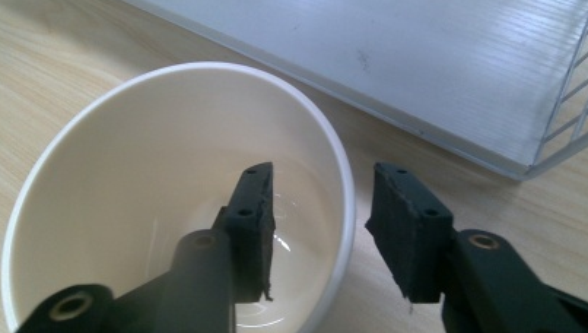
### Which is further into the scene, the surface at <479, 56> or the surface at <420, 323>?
surface at <479, 56>

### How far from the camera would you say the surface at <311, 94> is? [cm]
19.0

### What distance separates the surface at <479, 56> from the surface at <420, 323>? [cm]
14.1

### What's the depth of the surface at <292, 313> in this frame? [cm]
14.2

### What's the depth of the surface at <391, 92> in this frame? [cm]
16.6

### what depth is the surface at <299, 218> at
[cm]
15.8

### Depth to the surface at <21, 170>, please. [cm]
18.8

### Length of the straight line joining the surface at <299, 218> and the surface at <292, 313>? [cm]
4.4

